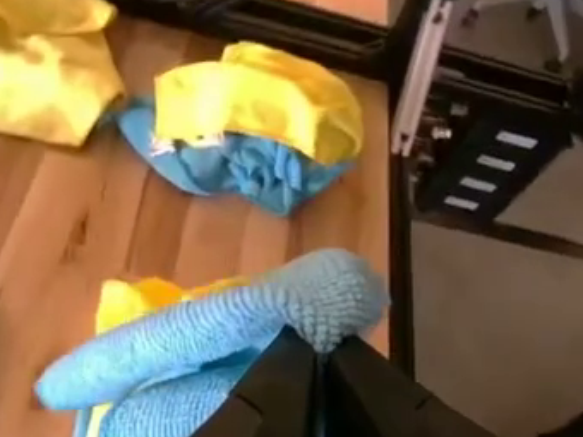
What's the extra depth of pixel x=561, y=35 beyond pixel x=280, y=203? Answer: That's about 163.4 cm.
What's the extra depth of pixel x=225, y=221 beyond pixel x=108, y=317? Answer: That's about 12.8 cm.
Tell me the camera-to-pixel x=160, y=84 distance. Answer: I'd estimate 45.9 cm.
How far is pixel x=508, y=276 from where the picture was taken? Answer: Depth: 164.2 cm.
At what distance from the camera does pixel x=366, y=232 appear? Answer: It's roughly 51.3 cm from the lens.
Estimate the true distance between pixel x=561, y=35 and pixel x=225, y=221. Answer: That's roughly 206.8 cm.
